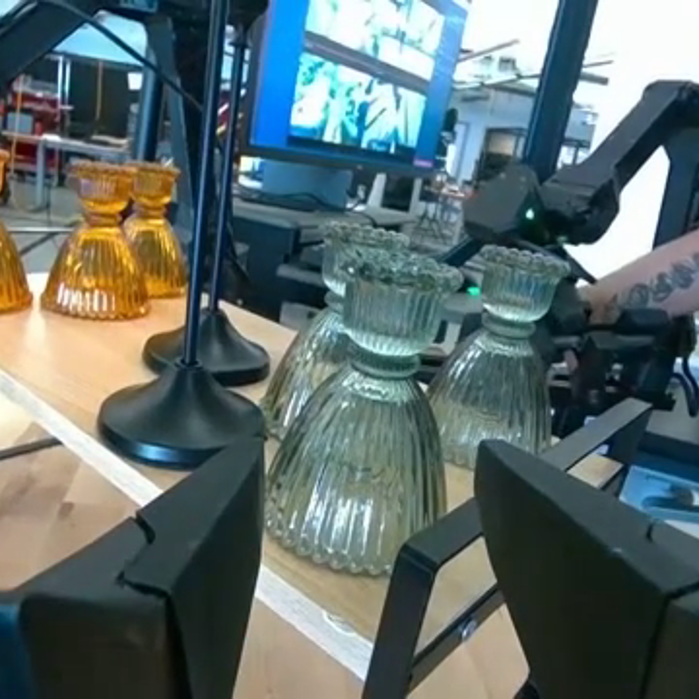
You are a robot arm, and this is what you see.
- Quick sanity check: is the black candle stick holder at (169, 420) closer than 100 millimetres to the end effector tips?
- nope
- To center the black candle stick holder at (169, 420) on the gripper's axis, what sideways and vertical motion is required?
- 77 millimetres left / 69 millimetres down
